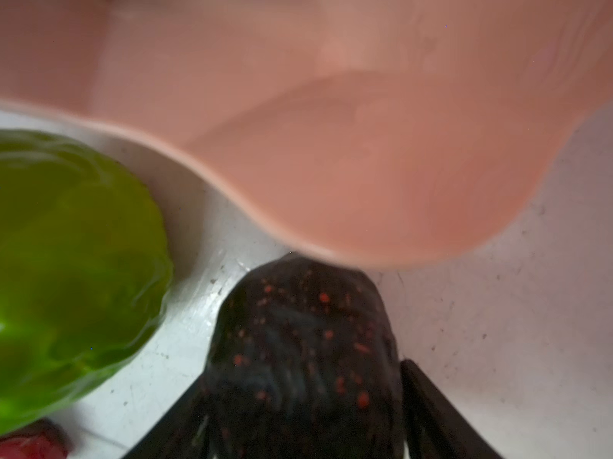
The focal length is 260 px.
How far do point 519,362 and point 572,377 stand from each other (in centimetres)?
2.2

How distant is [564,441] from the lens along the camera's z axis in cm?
10.5

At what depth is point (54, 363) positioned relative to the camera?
6.2cm

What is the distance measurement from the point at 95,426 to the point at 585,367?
214 mm

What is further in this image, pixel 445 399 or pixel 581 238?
pixel 581 238

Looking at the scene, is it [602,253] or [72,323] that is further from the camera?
[602,253]

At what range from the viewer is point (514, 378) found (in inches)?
4.08

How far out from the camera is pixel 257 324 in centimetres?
6.1

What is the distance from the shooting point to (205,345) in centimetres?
11.3

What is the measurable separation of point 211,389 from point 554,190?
0.127 meters

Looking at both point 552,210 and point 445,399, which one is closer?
point 445,399

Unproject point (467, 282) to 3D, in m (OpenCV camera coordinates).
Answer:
(0.063, 0.020, 0.100)

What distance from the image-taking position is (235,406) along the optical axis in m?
0.058

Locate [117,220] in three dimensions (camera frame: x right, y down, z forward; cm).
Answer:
(-5.5, -0.3, 7.7)

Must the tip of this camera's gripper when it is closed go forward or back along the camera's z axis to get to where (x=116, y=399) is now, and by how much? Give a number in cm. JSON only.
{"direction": "forward", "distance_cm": 2.5}

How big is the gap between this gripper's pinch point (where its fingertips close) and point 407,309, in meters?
0.045

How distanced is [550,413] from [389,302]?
80 mm

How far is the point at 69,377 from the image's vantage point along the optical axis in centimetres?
6.6

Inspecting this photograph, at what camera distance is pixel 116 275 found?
0.073 metres

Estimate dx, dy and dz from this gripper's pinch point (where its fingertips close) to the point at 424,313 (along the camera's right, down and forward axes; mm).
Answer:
(46, -18, 9)

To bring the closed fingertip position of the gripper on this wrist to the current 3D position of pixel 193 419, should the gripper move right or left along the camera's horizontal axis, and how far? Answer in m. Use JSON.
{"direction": "left", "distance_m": 0.031}

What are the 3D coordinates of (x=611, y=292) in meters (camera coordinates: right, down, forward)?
(0.116, 0.022, 0.095)

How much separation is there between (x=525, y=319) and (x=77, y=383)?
15.0cm

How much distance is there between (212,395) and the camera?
0.202ft

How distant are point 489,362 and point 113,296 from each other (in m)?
0.136
